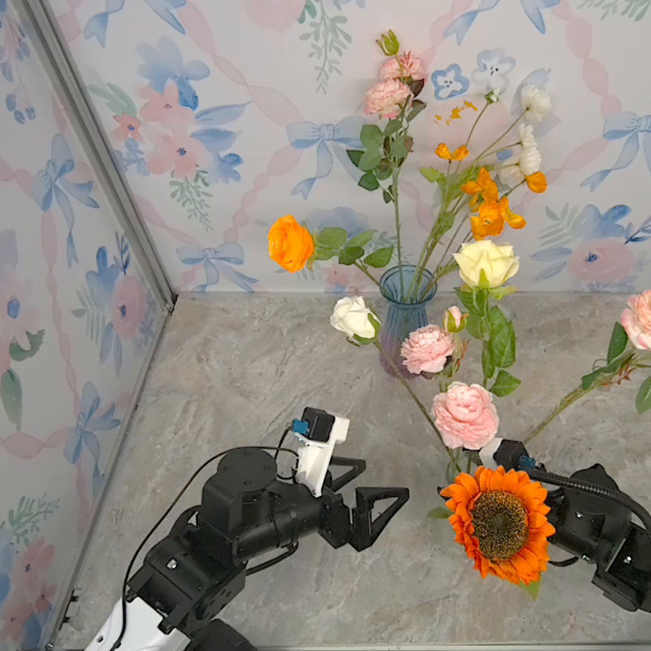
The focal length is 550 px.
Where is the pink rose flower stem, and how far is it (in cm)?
(381, 145), 87.8 cm
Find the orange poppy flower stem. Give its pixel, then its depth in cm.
(483, 212), 83.1 cm
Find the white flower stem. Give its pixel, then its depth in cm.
(517, 146), 88.5 cm
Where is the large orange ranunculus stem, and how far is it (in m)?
(292, 244), 0.719 m
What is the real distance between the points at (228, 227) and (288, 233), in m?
0.478
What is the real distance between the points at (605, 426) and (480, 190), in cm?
49.8
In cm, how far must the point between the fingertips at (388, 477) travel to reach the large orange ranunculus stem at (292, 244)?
32.3
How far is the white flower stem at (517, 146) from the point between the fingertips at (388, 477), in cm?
56.3
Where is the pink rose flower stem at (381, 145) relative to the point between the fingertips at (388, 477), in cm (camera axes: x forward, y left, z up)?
19.3, 1.5, 48.6
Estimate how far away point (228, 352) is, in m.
1.138
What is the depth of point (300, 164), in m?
1.025
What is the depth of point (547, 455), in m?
0.991
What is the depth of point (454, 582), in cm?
84.9
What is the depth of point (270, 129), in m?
0.974
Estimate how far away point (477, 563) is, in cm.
45.6
